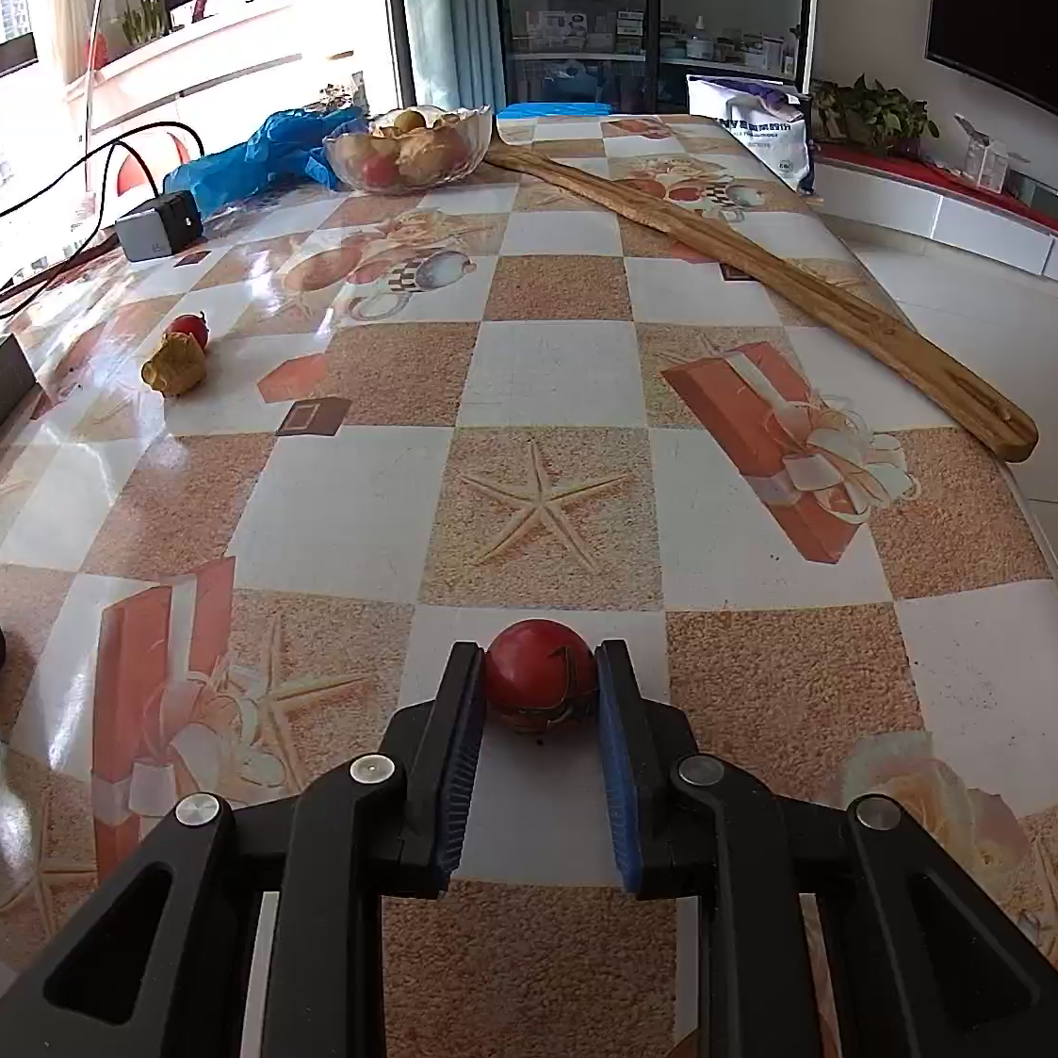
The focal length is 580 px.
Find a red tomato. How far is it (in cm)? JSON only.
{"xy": [539, 663], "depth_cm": 10.7}
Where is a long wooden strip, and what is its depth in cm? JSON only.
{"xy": [948, 382], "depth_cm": 17.1}
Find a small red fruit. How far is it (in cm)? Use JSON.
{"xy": [194, 323], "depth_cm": 21.7}
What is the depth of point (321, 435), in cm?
18.3
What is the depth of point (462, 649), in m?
0.110
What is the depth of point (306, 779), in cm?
11.0
